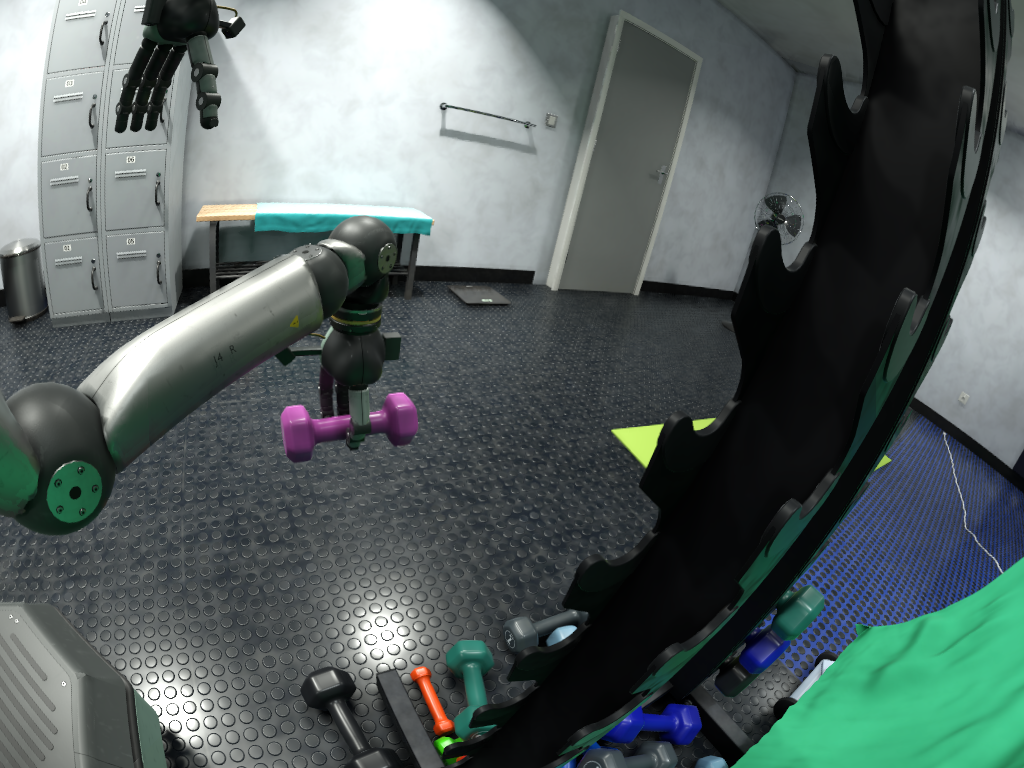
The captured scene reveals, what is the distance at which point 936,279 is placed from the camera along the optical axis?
175 millimetres

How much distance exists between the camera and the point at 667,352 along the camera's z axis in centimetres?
260.1

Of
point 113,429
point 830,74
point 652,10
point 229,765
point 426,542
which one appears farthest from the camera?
point 652,10

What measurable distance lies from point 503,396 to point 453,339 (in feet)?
1.636

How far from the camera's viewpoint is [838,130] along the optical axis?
0.194 metres

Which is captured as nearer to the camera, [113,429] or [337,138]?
[113,429]

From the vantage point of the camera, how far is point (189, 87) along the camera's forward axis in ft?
4.914

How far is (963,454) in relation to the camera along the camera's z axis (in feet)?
7.909

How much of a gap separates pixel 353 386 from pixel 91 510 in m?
0.324

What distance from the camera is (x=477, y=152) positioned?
8.289 feet

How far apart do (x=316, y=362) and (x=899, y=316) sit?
5.832 feet

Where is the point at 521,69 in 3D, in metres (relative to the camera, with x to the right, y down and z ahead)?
(0.057, -1.894, 2.350)

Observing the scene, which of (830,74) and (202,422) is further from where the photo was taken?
(202,422)

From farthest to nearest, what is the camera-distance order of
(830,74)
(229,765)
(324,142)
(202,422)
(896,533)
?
(324,142) → (896,533) → (202,422) → (229,765) → (830,74)

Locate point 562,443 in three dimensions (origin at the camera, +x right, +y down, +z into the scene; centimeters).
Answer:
(17.1, 20.1, 155.3)

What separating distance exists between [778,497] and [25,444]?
442 millimetres

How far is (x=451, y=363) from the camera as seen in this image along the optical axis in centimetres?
189.9

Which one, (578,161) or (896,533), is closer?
(896,533)

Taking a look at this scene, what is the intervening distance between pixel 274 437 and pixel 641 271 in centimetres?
309.3

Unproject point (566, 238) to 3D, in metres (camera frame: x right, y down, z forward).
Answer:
(0.370, -0.988, 3.030)

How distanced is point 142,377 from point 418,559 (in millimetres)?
866

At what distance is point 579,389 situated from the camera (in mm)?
1933

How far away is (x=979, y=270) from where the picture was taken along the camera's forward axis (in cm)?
235.4
